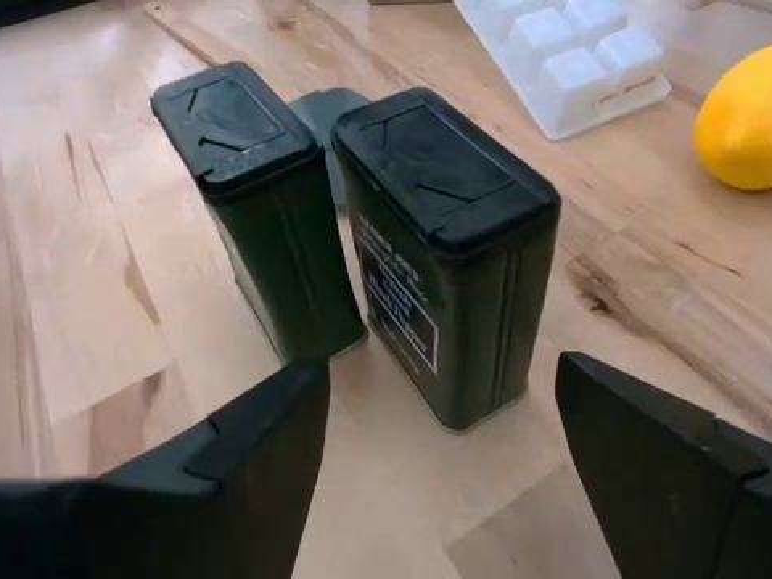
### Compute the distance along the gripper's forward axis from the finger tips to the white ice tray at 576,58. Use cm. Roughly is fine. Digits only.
17

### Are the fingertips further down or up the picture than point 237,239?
down

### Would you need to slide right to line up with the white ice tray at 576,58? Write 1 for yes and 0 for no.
1

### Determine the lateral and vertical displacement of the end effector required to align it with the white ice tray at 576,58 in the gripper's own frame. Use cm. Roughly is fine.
right: 7, up: 7

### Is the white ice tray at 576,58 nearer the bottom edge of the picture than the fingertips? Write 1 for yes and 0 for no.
0

